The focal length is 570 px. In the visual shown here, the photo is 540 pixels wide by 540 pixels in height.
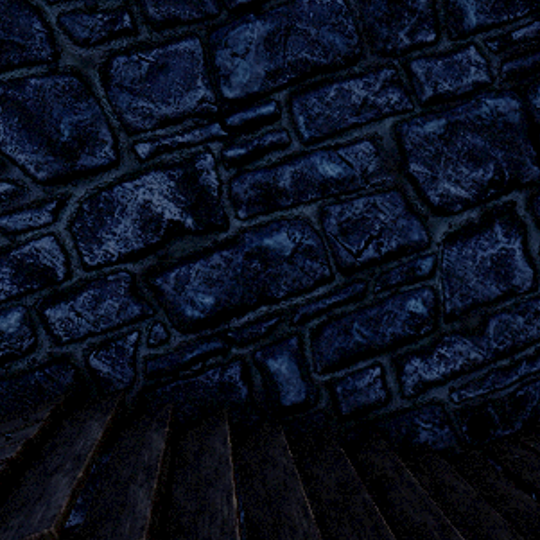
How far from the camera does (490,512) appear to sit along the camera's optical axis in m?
3.32

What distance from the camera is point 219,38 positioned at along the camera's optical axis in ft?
13.6

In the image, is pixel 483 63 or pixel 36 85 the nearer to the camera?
pixel 36 85

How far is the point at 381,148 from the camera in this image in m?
4.33

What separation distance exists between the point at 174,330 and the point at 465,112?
2.79m

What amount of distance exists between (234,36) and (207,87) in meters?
0.42

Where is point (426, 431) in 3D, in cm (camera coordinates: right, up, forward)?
(126, -128, 455)

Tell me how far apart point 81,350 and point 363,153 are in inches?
99.2

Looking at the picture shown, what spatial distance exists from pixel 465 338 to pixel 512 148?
1.57 m

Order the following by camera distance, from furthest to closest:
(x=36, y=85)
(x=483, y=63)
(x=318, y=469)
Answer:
(x=483, y=63) → (x=36, y=85) → (x=318, y=469)

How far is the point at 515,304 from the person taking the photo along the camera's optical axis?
4538mm

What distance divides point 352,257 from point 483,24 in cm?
210

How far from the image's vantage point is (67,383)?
4234 mm

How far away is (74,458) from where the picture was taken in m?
3.06

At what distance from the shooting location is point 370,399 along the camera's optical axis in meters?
4.48

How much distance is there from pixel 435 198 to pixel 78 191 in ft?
8.70

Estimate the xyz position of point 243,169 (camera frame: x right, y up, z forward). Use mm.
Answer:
(-185, 747, 4236)

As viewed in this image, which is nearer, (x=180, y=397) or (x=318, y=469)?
(x=318, y=469)

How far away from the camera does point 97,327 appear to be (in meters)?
4.23

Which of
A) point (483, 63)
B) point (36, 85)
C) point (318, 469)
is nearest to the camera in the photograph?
point (318, 469)

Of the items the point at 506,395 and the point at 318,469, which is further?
the point at 506,395

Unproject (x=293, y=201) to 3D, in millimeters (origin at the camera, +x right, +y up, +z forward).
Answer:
(188, 518, 4293)

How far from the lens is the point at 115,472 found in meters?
3.20
